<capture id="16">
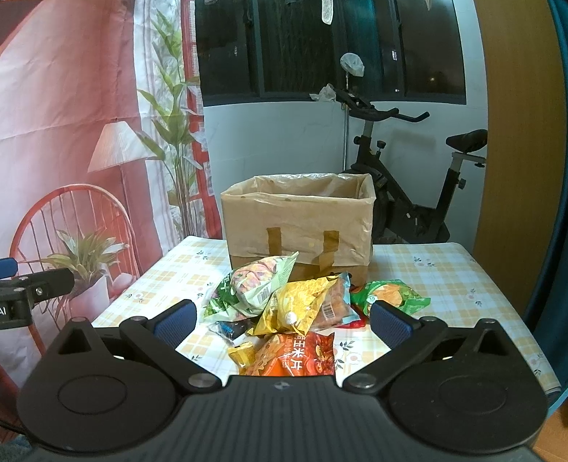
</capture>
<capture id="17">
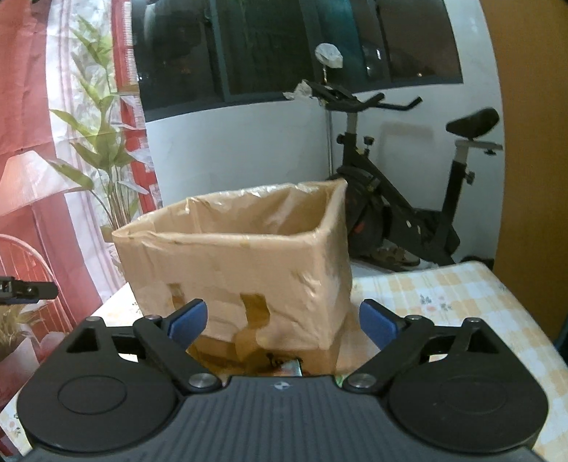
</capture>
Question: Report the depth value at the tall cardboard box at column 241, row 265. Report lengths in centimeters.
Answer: About 25.6 cm.

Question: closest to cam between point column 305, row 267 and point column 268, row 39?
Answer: Point column 305, row 267.

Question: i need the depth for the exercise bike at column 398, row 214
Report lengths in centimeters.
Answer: About 119.2 cm.

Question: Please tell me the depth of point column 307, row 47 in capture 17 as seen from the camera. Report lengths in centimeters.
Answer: About 160.7 cm.

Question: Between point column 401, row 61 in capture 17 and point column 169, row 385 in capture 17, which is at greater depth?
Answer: Point column 401, row 61 in capture 17.

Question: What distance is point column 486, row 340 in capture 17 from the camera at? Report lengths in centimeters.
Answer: About 6.4 cm.

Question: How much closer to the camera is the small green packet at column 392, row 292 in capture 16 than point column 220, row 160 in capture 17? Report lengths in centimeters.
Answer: 85.7 cm.

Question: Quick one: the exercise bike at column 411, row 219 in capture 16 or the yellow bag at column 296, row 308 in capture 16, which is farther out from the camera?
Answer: The exercise bike.

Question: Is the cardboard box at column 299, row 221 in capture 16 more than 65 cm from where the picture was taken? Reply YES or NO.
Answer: NO.

